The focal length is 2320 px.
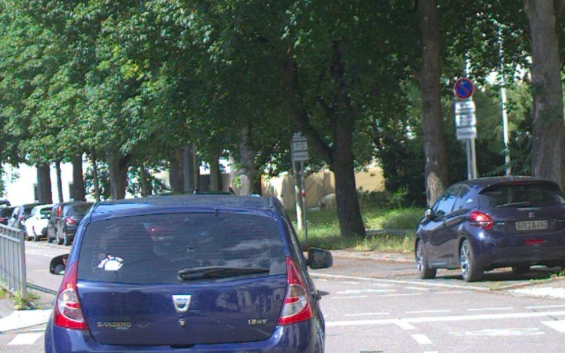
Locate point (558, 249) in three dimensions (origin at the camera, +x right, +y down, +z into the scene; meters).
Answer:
(3.83, 1.00, 32.26)

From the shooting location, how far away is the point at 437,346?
820 inches

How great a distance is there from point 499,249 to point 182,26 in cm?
1989

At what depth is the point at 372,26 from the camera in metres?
50.6

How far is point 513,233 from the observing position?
3213 centimetres

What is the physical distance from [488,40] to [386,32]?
566 cm

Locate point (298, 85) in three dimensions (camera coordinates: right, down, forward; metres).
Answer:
(0.39, -2.21, 56.77)

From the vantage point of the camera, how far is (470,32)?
171 ft

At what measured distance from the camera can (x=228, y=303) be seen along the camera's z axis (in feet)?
44.2

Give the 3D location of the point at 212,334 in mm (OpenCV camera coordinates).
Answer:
(-408, 915, 13488)

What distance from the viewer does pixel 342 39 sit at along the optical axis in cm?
4989

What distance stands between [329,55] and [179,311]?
118ft

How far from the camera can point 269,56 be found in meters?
56.0

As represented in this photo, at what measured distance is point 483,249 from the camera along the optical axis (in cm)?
3277

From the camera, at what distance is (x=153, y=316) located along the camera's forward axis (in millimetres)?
13486
